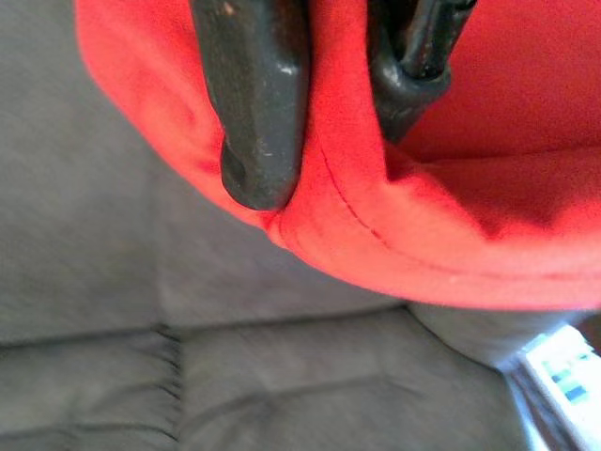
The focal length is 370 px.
Query: What is the depth value of the red fabric at <423, 235>?
Result: Approx. 2.4 inches
Query: From where the camera stands, is point <10, 287> or point <286, 354> closer?
Result: Point <10, 287>
Query: Which is further into the scene, point <145, 73> or point <256, 369>?
Result: Point <256, 369>
Query: what depth is point <107, 189> at
Result: Approx. 15.7 inches
